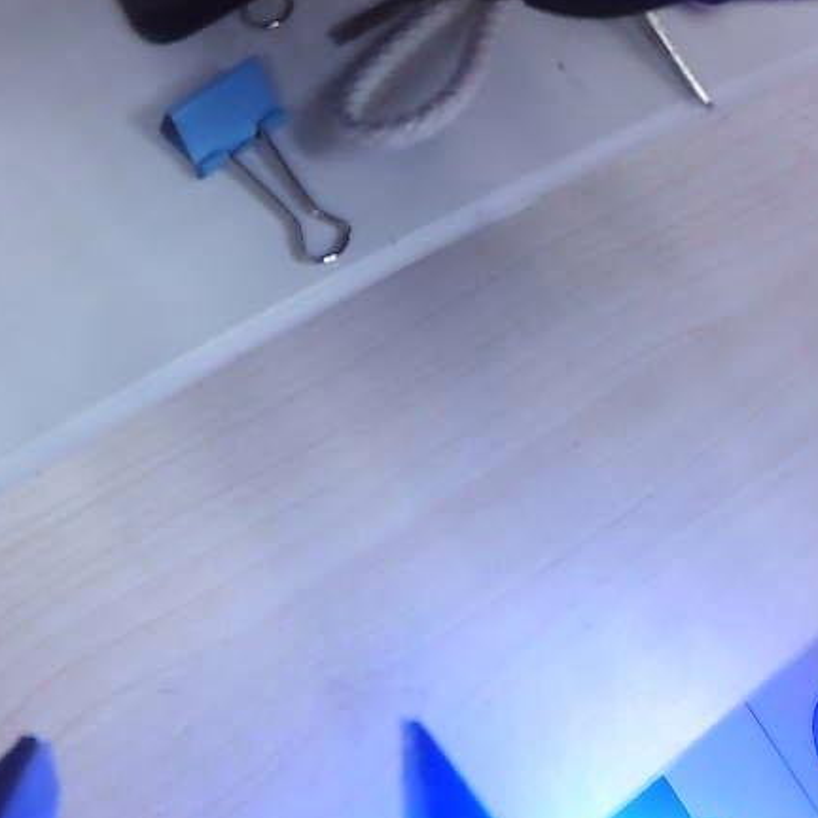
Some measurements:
What is the fingertip distance to the blue clip @ column 226, row 118?
Options: 144 mm | 56 mm | 232 mm | 90 mm
Answer: 144 mm
